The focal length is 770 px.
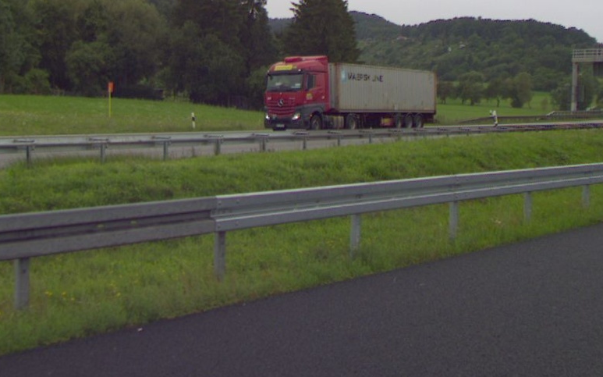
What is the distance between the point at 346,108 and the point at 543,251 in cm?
3405

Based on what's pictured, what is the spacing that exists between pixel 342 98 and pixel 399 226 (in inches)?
1270

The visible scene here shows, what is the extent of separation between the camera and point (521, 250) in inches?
361

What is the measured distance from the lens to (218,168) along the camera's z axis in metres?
11.6

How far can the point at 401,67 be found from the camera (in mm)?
47600

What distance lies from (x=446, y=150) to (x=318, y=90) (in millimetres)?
23397

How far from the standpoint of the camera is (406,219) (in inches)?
436

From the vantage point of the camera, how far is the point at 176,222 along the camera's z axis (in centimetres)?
638

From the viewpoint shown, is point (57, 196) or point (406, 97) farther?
point (406, 97)

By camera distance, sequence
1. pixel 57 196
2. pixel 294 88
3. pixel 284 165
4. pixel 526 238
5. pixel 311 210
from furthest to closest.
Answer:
pixel 294 88 > pixel 284 165 > pixel 526 238 > pixel 57 196 > pixel 311 210

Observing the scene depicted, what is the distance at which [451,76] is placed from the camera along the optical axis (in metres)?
52.9

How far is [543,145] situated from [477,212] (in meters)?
9.80

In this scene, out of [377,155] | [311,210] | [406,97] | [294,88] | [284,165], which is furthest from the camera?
[406,97]

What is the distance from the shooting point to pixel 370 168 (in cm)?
1409

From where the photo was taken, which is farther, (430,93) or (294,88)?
(430,93)

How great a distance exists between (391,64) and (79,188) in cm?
3832

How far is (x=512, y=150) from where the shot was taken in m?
19.0

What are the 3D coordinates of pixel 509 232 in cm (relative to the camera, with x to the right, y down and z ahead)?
(249, 50, 1020)

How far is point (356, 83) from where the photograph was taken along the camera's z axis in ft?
142

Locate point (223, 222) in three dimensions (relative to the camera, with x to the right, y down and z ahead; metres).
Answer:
(-0.67, 0.27, 6.70)

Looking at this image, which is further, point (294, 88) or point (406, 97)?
point (406, 97)

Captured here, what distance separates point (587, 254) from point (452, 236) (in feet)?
4.57

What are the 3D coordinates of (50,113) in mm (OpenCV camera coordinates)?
(-15633, -4434, 46556)
